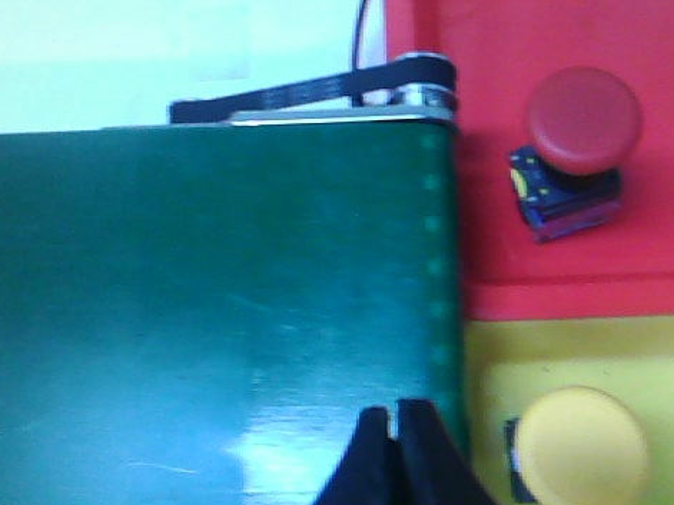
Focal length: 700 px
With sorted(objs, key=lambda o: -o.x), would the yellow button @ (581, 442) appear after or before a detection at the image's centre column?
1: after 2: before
2
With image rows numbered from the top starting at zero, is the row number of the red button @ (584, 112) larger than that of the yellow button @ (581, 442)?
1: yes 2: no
2
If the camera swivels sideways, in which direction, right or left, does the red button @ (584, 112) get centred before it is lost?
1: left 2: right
2
